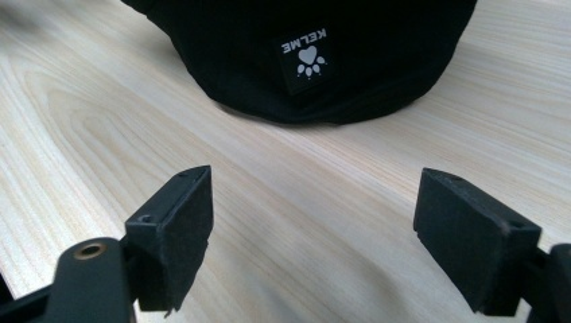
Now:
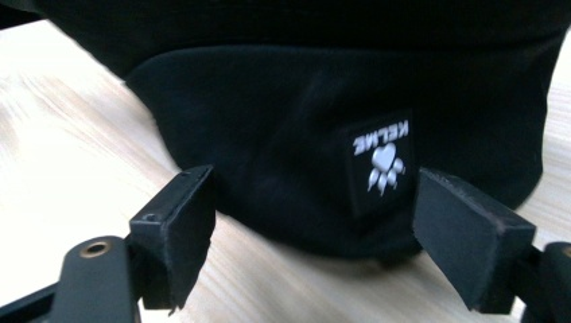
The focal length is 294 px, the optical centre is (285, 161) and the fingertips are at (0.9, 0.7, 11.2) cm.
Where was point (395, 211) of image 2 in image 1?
[324, 93]
